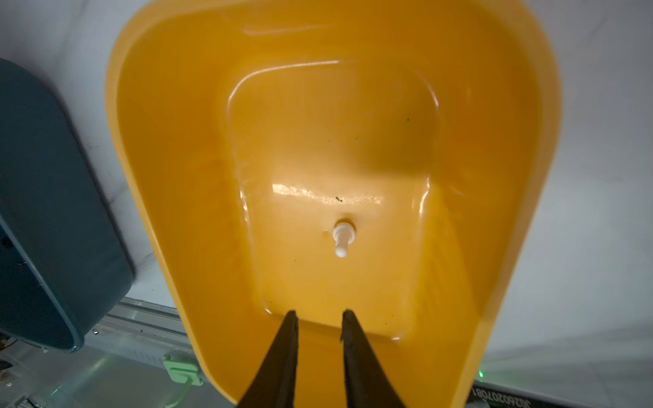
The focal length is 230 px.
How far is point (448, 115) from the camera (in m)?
0.12
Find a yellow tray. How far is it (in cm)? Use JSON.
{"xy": [296, 115], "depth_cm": 14.0}
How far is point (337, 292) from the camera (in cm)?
19.0
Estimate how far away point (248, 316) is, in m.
0.20
